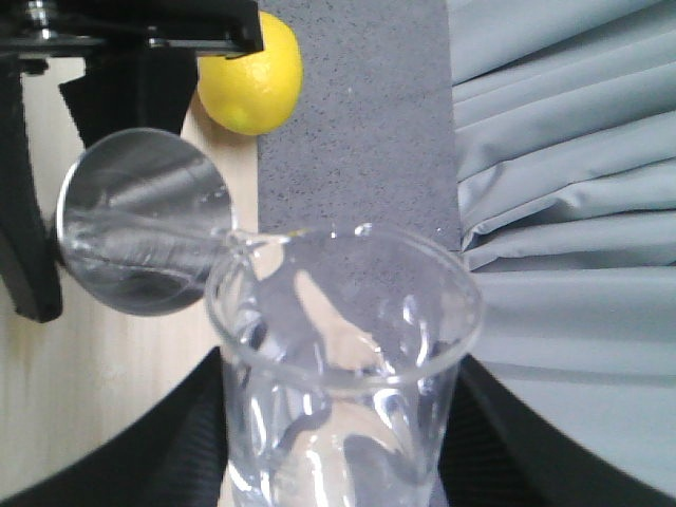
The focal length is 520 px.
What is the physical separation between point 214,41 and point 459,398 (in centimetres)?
15.0

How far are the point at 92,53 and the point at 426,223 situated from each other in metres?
0.449

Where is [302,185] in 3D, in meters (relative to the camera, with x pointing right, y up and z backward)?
(-0.033, 0.048, -0.434)

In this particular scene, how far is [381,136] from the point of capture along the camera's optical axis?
0.522 m

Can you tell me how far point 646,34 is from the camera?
51.0 centimetres

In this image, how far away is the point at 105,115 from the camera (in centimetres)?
15.9

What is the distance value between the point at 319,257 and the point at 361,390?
0.254ft

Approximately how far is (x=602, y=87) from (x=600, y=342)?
25.8 cm

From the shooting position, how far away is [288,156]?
1.395 feet

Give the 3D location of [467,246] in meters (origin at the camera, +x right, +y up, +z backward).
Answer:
(0.150, -0.005, -0.617)

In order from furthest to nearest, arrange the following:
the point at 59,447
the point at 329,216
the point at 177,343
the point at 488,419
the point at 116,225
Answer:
the point at 329,216
the point at 177,343
the point at 59,447
the point at 116,225
the point at 488,419

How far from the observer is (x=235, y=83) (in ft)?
0.982

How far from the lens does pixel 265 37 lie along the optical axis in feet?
1.021

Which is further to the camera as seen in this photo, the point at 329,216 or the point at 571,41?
the point at 571,41

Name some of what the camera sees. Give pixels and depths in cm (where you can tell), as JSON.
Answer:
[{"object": "jigger", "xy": [143, 233], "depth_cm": 14.3}, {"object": "beaker", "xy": [343, 350]}]

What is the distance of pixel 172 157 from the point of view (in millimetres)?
137

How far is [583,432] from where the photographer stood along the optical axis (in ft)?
1.791

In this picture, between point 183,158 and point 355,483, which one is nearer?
point 355,483
